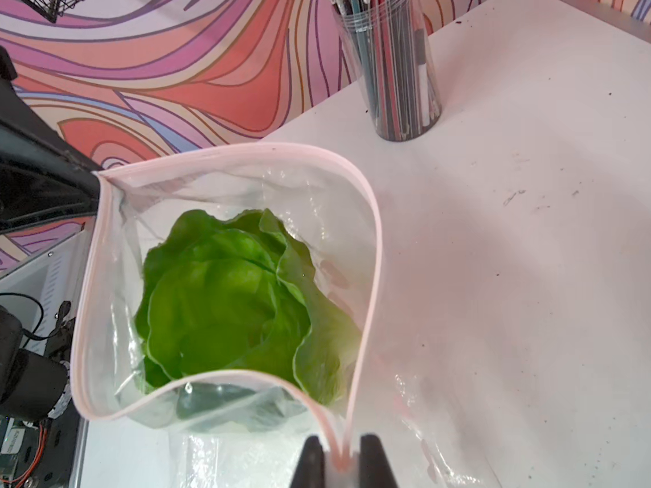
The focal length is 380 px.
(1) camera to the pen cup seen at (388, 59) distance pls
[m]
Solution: Roughly 0.392 m.
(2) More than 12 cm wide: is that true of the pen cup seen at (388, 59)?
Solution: No.
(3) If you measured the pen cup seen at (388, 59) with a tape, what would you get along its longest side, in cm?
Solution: Roughly 14.4 cm.
